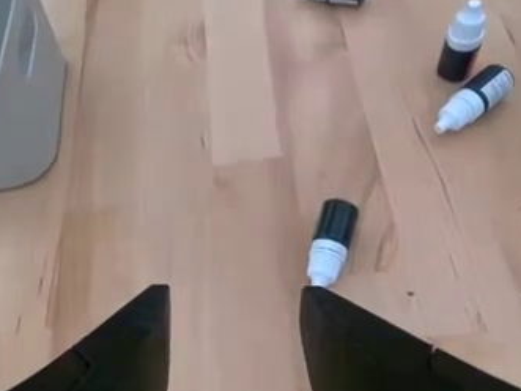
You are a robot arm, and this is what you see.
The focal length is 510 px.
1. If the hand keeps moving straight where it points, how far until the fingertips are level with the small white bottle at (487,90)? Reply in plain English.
About 18.3 centimeters, forward only.
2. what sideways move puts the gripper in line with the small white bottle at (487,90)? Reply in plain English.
Probably 14.8 centimeters to the right.
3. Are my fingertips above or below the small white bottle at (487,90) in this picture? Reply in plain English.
In the picture, the fingertips are below the small white bottle at (487,90).
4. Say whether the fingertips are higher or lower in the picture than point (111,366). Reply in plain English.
The fingertips are higher in the picture.
